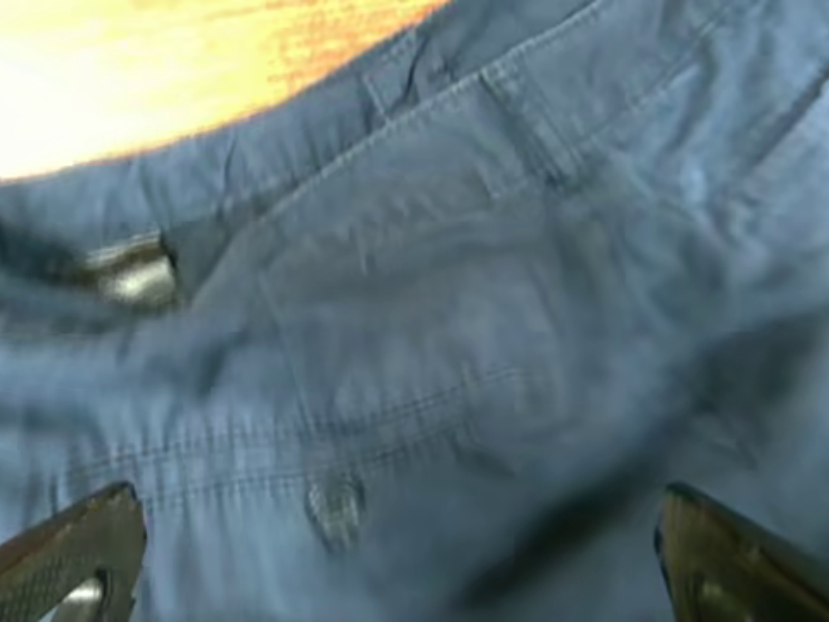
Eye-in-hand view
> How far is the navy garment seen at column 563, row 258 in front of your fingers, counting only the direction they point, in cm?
The navy garment: 12.6cm.
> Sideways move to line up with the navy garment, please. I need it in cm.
6.0cm to the right to line up with the navy garment.
